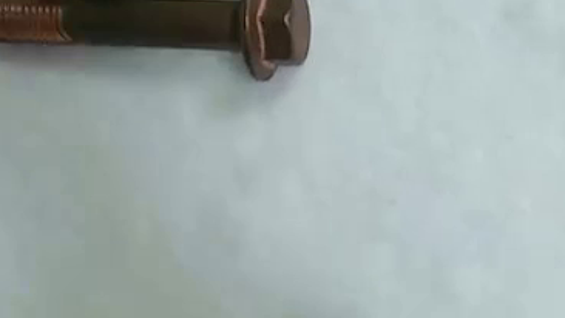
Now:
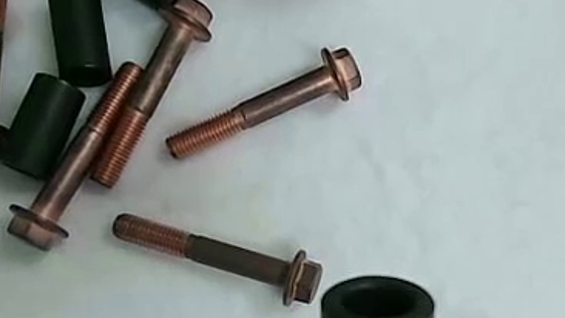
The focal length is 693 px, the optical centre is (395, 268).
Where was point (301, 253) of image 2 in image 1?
out of view
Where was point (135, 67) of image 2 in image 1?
out of view
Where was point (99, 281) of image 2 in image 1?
out of view
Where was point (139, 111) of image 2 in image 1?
out of view
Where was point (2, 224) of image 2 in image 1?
out of view
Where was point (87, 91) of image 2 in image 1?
out of view
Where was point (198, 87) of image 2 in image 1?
out of view
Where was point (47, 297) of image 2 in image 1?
out of view
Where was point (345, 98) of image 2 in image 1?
out of view
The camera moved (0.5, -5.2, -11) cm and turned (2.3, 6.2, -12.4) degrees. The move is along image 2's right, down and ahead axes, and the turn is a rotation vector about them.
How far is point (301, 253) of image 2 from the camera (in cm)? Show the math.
Same point in image 1: out of view, so can't triangulate
Depth by eye ~ 24.2 cm
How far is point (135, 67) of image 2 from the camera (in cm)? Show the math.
Same point in image 1: out of view, so can't triangulate
Depth by eye ~ 25.1 cm
